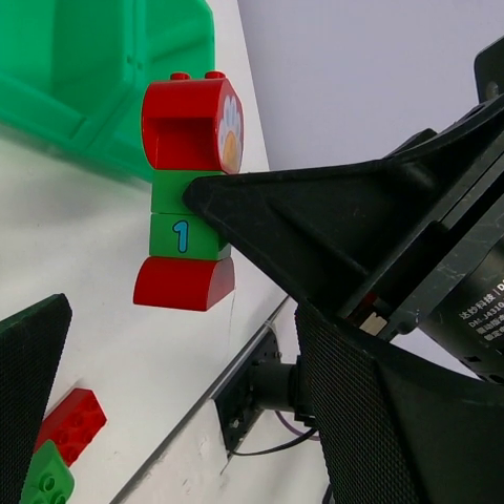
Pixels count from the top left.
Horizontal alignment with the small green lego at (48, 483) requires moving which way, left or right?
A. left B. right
A. left
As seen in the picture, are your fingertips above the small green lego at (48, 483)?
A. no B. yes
B. yes
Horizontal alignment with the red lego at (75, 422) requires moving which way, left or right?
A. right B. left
B. left
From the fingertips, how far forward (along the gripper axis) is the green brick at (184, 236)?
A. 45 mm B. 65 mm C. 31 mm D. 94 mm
C. 31 mm
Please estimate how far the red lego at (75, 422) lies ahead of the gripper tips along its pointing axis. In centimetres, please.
1.2 cm
